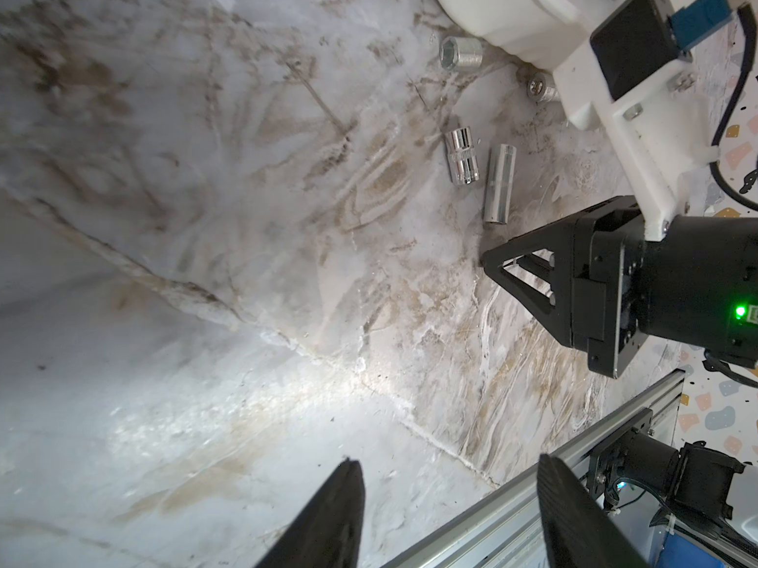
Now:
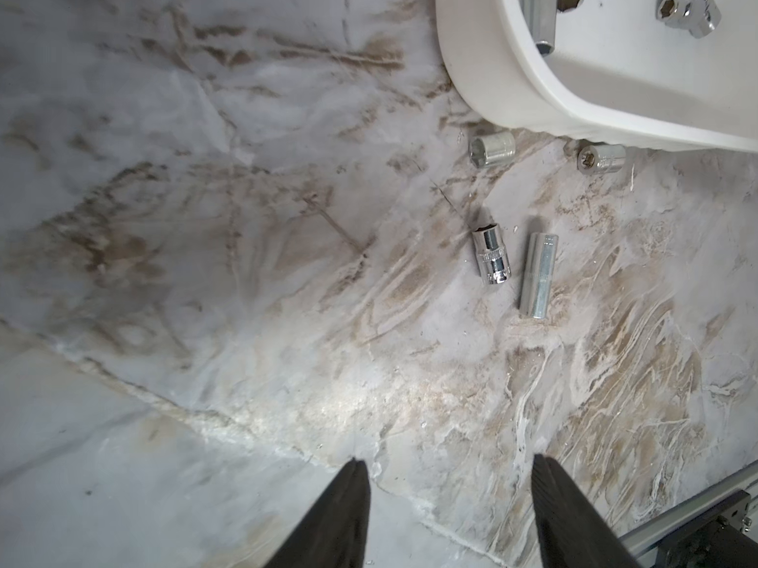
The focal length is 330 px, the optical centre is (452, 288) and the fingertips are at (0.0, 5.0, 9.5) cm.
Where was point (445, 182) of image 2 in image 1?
[419, 81]
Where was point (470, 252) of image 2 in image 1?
[442, 155]
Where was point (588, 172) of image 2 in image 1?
[536, 100]
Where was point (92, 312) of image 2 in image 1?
[44, 144]
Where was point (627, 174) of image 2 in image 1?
[564, 110]
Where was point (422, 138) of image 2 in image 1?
[399, 30]
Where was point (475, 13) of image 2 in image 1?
out of view
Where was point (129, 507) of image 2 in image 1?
[94, 388]
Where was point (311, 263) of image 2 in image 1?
[295, 135]
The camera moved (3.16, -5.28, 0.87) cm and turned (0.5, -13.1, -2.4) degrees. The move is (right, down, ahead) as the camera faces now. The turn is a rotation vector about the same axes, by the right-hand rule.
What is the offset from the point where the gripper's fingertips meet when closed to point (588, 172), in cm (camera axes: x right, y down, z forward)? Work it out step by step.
Same point in image 1: (536, 100)
Lens distortion: small
Corrected for the turn = (536, 100) rotated by (-0.5, 13.1, 2.4) degrees = (631, 92)
Parallax in y = 92 - 172 = -80 px
Pixels from centre = 92 - 288 = -196 px
Depth = (focal length × move down - pixels from centre × move ahead) / parallax = (330 × (-5.28) - (-196) × 0.87) / (-80) = (-1742.4 - (-170.52)) / (-80) = -1571.88 / (-80) = 19.6 cm
Right of the camera ≈ 8.1 cm
Down from the camera ≈ -6.5 cm
Offset = (right, down, depth) - fingertips = (8.1, -6.5, 19.6) - (0.0, 5.0, 9.5) = (8.1, -11.5, 10.1) cm
Between the fingers? no
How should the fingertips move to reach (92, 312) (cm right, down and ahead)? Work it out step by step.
Same point in image 1: (44, 144)
Lens distortion: small
Corrected for the turn = (44, 144) rotated by (-0.5, 13.1, 2.4) degrees = (200, 164)
Parallax in y = 164 - 312 = -148 px
Pixels from centre = 164 - 288 = -124 px
Depth = (focal length × move down - pixels from centre × move ahead) / parallax = (330 × (-5.28) - (-124) × 0.87) / (-148) = (-1742.4 - (-107.88)) / (-148) = -1634.52 / (-148) = 11.0 cm
Right of the camera = (x - centre x) × depth / focal length = (92 - 452) × 11.0 / 330 = -12.0 cm
Down from the camera = (y - centre y) × depth / focal length = (312 - 288) × 11.0 / 330 = 0.8 cm
Offset = (right, down, depth) - fingertips = (-12.0, 0.8, 11.0) - (0.0, 5.0, 9.5) = (-12.0, -4.2, 1.5) cm
Between the fingers? no
